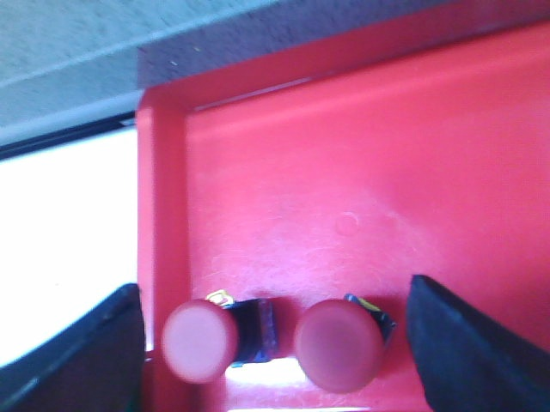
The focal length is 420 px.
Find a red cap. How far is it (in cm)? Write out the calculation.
Location: (339, 343)
Edge pixels: (295, 346), (382, 346)
Apparent size = 382 − 295 = 87 px
Real size ≈ 3.7 cm
Depth = focal length × real size / apparent size = 420 × 3.7 / 87 = 17.9 cm
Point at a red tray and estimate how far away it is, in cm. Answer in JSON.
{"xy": [301, 195], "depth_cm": 28.1}
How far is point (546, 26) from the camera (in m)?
0.254
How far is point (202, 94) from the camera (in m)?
0.302
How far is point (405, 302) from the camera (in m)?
0.244
